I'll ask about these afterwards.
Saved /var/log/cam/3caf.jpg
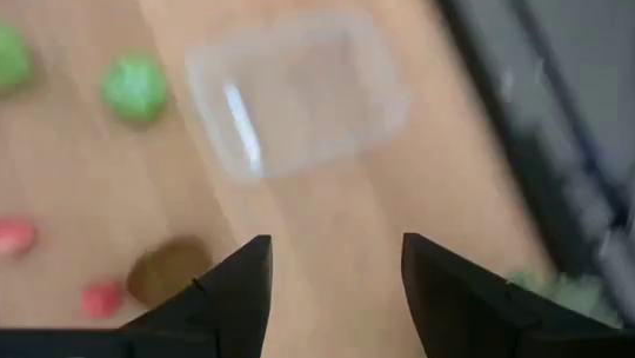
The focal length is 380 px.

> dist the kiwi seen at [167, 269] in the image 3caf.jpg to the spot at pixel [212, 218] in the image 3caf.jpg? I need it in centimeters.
Approx. 6.6 centimetres.
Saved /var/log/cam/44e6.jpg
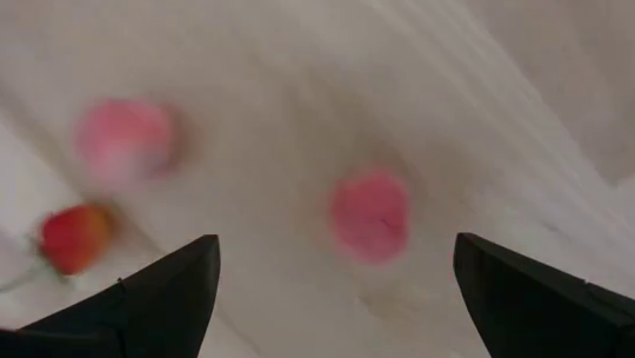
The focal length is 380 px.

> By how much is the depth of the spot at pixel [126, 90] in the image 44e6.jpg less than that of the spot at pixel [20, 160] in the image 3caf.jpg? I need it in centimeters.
16.2 centimetres.
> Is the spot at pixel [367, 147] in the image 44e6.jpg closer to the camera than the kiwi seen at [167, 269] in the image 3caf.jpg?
Yes.
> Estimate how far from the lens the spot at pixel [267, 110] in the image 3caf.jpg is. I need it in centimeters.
Approx. 35.9 centimetres.
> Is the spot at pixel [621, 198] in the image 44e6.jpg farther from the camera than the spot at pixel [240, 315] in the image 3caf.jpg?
Yes.
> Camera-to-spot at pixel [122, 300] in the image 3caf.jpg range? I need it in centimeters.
Approx. 29.8 centimetres.
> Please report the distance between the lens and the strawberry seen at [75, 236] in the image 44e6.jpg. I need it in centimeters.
Approx. 13.4 centimetres.
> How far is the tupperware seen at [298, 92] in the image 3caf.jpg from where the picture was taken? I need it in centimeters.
Approx. 37.0 centimetres.
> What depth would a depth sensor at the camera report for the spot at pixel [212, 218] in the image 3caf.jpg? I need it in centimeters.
Approx. 33.1 centimetres.
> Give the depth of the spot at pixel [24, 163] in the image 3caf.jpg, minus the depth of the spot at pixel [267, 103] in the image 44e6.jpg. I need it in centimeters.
16.5 centimetres.
